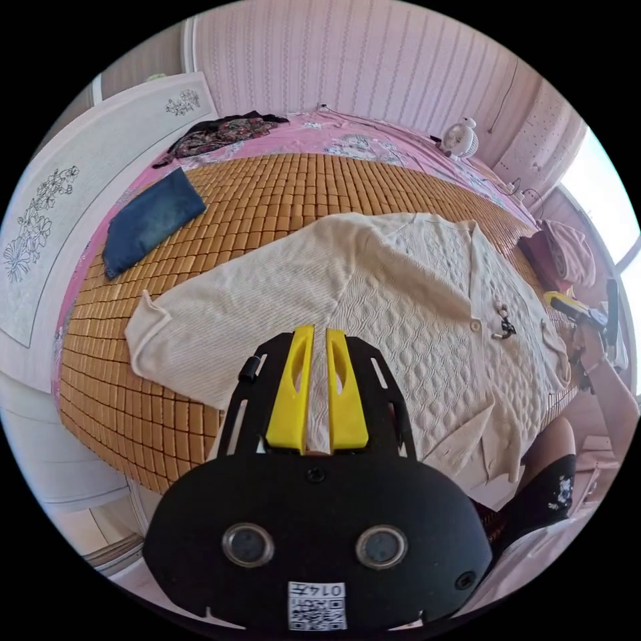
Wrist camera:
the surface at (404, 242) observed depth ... 329 mm
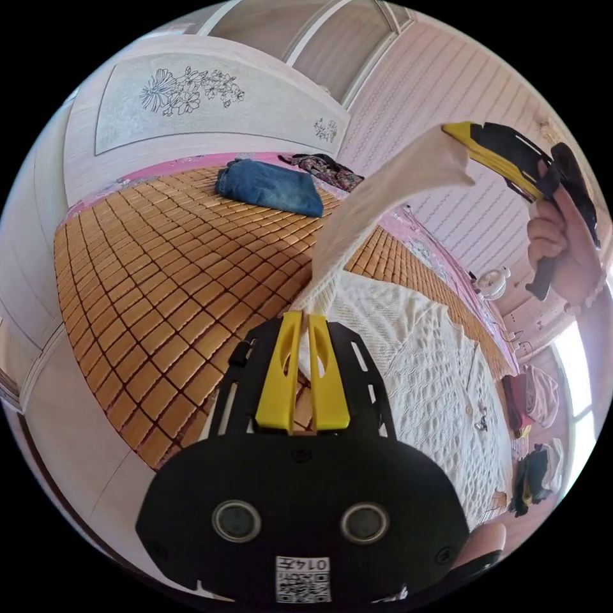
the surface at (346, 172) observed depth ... 835 mm
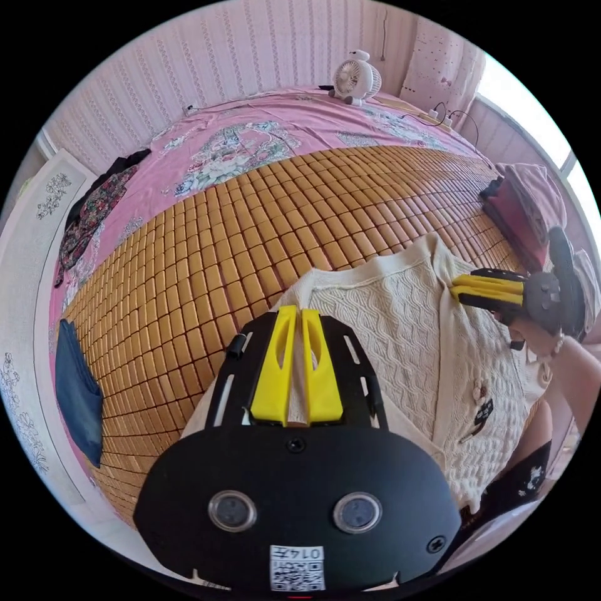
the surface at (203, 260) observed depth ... 251 mm
